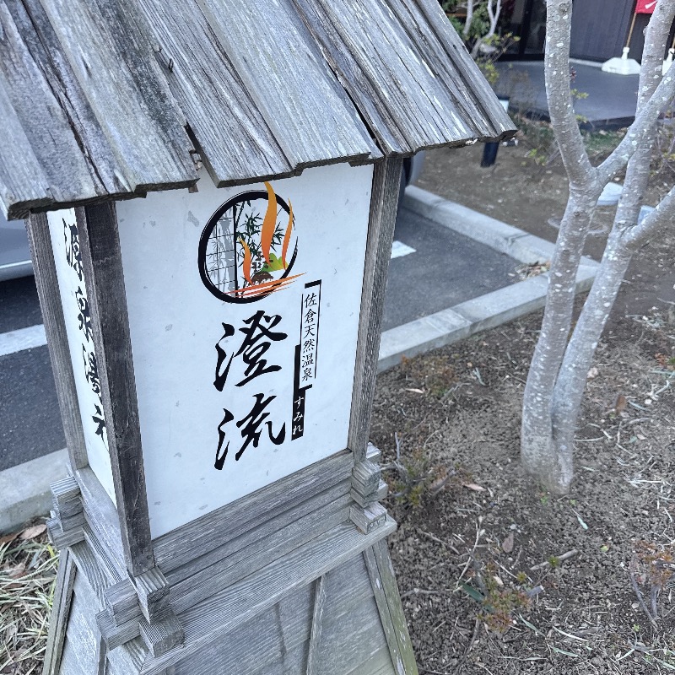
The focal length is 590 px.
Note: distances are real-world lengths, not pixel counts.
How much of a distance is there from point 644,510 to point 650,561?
0.36m

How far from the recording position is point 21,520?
9.14 ft

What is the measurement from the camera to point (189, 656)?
5.49 ft

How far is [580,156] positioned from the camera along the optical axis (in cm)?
237

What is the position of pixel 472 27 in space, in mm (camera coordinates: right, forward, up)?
(2015, 8906, 4642)

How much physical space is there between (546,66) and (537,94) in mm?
8622

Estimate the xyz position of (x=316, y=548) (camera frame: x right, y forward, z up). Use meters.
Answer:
(-0.07, 1.90, -0.68)

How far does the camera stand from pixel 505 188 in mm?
7363

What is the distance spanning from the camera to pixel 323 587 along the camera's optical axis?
1966 mm

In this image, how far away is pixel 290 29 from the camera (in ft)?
4.07

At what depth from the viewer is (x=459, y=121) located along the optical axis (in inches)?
52.8

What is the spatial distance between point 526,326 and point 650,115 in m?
2.26

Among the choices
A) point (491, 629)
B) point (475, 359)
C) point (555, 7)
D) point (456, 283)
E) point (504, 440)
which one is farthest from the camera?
point (456, 283)

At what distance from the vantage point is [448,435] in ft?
11.3

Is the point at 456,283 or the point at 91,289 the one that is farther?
the point at 456,283

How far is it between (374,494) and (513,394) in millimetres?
2106

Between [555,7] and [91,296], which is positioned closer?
[91,296]

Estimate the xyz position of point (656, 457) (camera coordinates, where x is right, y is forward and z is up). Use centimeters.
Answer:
(178, 333, -67)

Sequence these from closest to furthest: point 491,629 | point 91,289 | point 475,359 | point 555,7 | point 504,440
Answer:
point 91,289 → point 555,7 → point 491,629 → point 504,440 → point 475,359

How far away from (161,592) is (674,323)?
4.33m

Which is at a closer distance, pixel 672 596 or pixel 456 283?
pixel 672 596

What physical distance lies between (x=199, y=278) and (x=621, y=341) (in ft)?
12.6

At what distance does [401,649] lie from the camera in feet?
7.56
